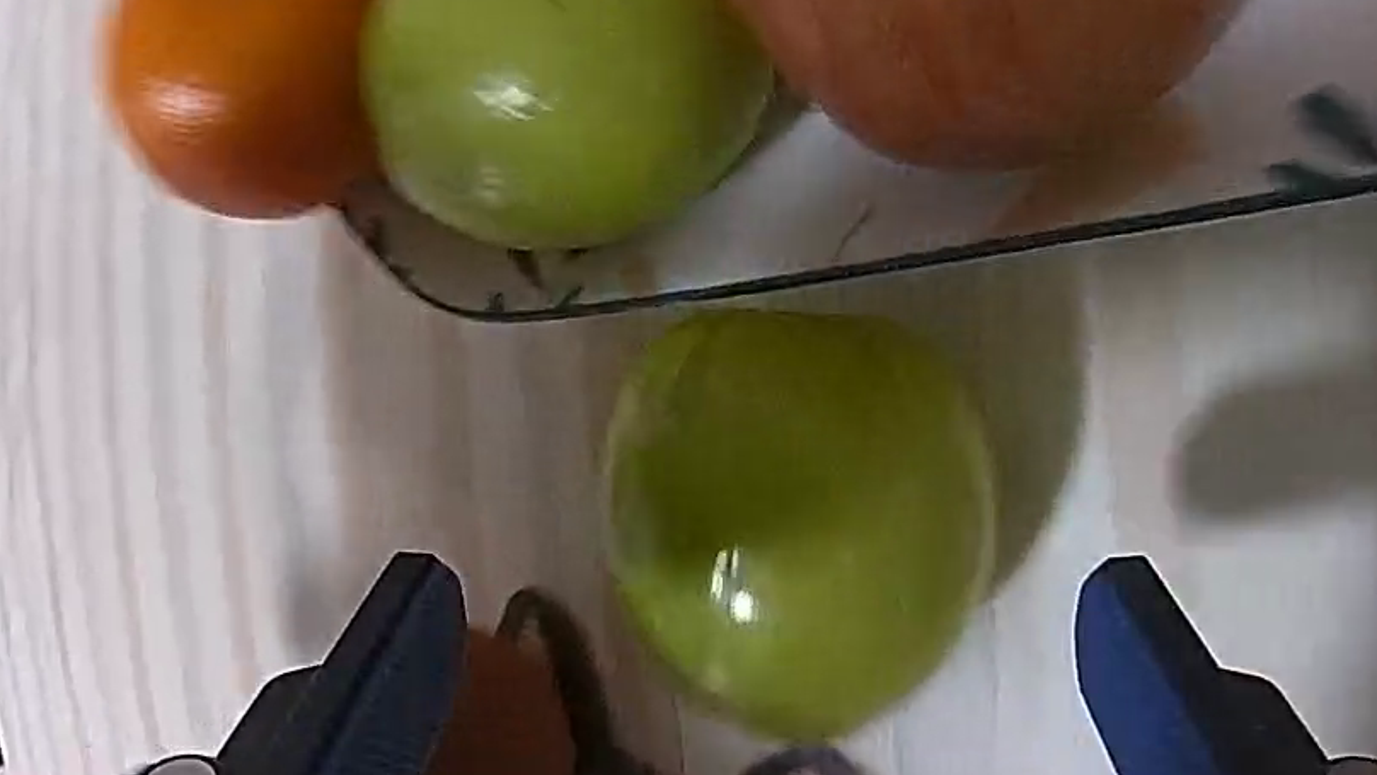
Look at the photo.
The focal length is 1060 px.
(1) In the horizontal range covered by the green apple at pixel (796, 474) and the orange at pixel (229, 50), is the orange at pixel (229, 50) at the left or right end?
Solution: left
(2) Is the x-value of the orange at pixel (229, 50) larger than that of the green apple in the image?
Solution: no
